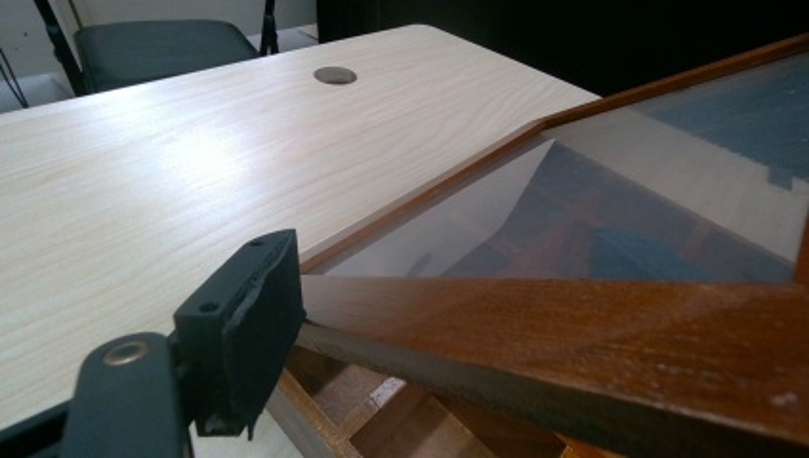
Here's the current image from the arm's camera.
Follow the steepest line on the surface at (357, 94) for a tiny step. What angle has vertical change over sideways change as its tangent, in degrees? about 0°
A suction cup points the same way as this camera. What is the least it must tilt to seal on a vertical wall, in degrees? about 43°
